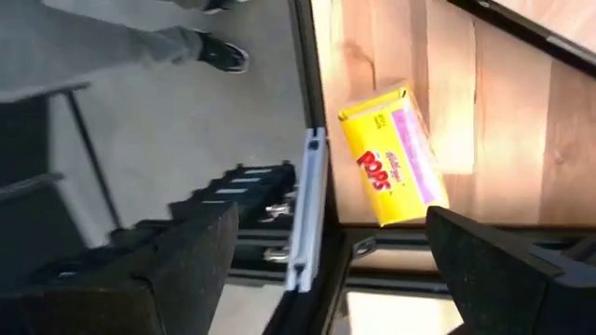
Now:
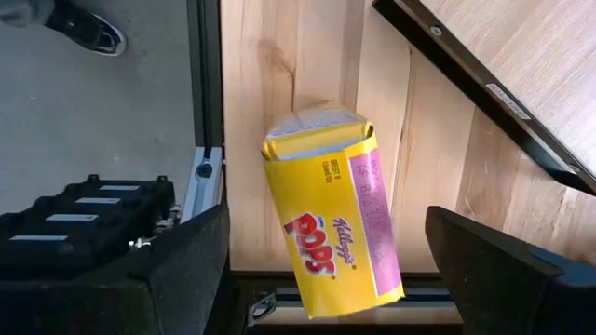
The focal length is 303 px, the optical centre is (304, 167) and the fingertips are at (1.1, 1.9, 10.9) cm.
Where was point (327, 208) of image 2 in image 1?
[380, 146]
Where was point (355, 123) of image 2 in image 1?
[394, 90]
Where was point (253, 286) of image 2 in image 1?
[356, 232]
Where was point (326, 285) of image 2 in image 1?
[387, 197]
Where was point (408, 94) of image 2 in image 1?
[477, 60]
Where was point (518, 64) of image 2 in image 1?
[578, 10]
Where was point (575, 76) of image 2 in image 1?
out of view
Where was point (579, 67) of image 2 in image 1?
out of view
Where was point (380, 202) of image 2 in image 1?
[415, 139]
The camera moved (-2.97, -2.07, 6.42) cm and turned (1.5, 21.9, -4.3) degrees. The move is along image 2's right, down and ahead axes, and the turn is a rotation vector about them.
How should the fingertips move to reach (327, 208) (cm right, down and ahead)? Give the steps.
Same point in image 1: (380, 146)
Lens distortion: small
Without the rotation = (380, 146) rotated by (-1.5, -21.9, 4.3) degrees = (264, 156)
Parallax in x = 264 − 327 = -63 px
Pixels from centre = 264 − 304 = -40 px
Depth = (focal length × move right − pixels from centre × move ahead) / parallax = (303 × (-2.97) − (-40) × 6.42) / (-63) = (-899.91 − (-256.8)) / (-63) = -643.11 / (-63) = 10.2 cm
Right of the camera = (x − centre x) × depth / focal length = (327 − 304) × 10.2 / 303 = 0.8 cm
Down from the camera = (y − centre y) × depth / focal length = (208 − 167) × 10.2 / 303 = 1.4 cm
Offset = (right, down, depth) − fingertips = (0.8, 1.4, 10.2) − (1.1, 1.9, 10.9) = (-0.3, -0.5, -0.7) cm
Between the fingers? yes
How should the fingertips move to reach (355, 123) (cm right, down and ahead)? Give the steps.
Same point in image 1: (394, 90)
Lens distortion: small
Without the rotation = (394, 90) rotated by (-1.5, -21.9, 4.3) degrees = (280, 104)
Parallax in x = 280 − 355 = -75 px
Pixels from centre = 280 − 304 = -24 px
Depth = (focal length × move right − pixels from centre × move ahead) / parallax = (303 × (-2.97) − (-24) × 6.42) / (-75) = (-899.91 − (-154.08)) / (-75) = -745.83 / (-75) = 9.9 cm
Right of the camera = (x − centre x) × depth / focal length = (355 − 304) × 9.9 / 303 = 1.7 cm
Down from the camera = (y − centre y) × depth / focal length = (123 − 167) × 9.9 / 303 = -1.4 cm
Offset = (right, down, depth) − fingertips = (1.7, -1.4, 9.9) − (1.1, 1.9, 10.9) = (0.6, -3.3, -1.0) cm
Between the fingers? no
